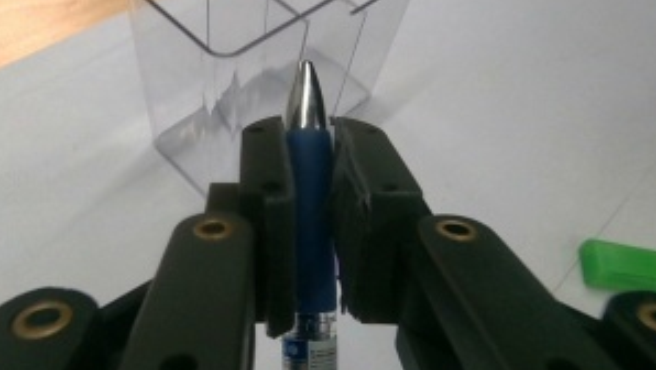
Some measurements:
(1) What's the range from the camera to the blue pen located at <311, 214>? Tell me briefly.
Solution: It's about 10.4 cm away.
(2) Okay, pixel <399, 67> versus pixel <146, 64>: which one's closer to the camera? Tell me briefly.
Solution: That's pixel <146, 64>.
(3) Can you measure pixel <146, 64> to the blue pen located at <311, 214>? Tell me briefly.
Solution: My estimate is 13.5 cm.
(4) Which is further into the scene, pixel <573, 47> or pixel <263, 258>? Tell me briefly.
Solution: That would be pixel <573, 47>.
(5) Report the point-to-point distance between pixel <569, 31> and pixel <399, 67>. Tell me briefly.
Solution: roughly 14.6 cm
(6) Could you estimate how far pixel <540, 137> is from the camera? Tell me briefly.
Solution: The depth is 30.8 cm.
